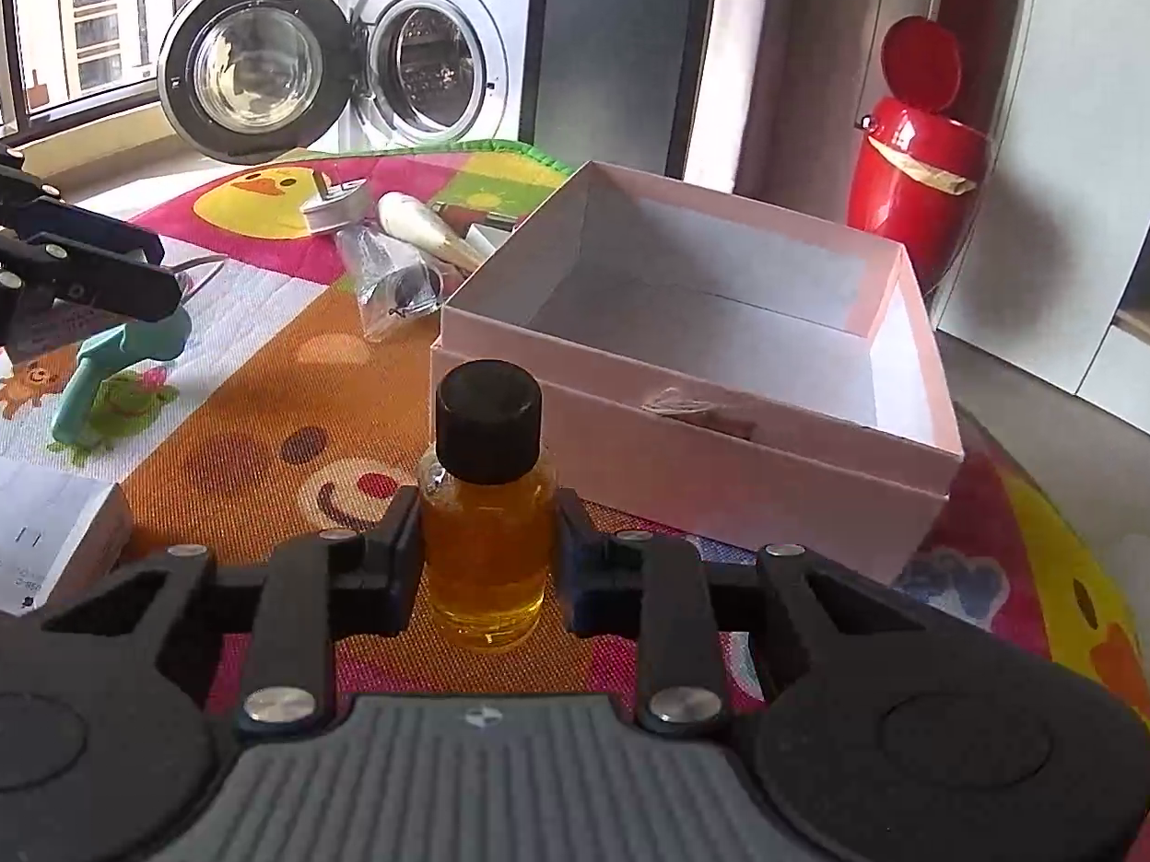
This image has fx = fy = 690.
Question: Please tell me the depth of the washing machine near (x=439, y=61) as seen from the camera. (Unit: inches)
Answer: ~62.5 in

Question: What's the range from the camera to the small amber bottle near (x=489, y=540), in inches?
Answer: ~4.6 in

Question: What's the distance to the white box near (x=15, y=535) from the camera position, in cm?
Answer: ~19.1 cm

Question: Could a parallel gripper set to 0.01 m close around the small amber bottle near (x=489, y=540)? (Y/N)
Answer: N

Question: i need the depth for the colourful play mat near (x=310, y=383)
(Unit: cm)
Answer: ~31.6 cm

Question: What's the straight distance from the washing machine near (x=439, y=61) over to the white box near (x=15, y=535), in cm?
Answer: ~158.8 cm

